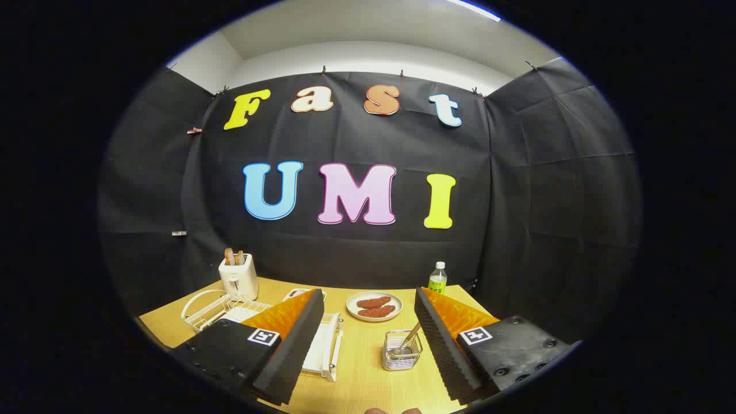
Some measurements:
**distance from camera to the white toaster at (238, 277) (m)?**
The depth is 0.497 m.

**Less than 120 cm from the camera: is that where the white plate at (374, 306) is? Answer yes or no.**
yes

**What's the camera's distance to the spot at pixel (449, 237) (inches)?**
Roughly 35.6 in from the viewpoint.

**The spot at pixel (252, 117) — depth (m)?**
Approximately 0.754 m.

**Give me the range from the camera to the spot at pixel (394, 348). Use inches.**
12.9 in, roughly.

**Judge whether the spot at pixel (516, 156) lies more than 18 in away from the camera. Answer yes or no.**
yes

